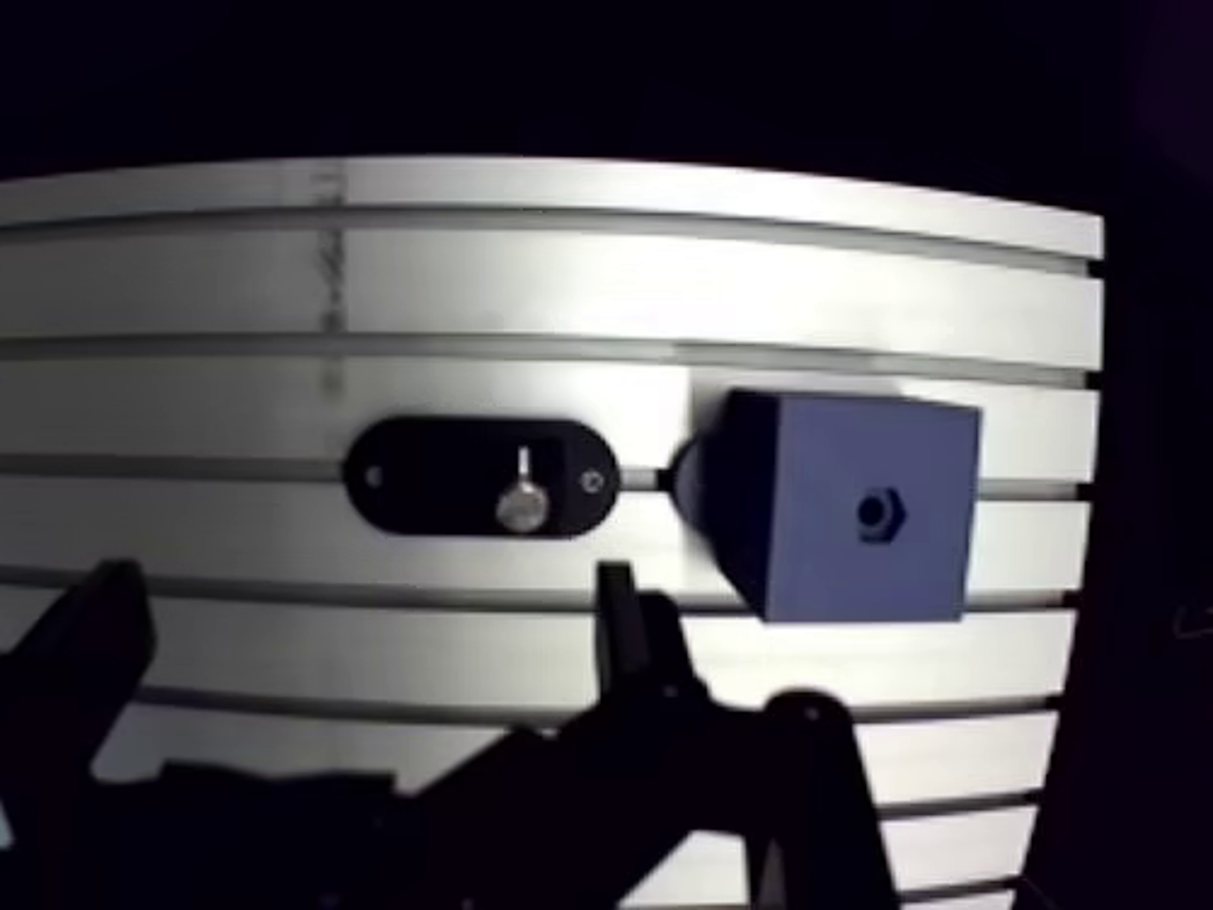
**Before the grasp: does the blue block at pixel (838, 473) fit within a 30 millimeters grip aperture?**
No.

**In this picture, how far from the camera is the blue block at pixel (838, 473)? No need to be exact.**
289 millimeters, roughly.

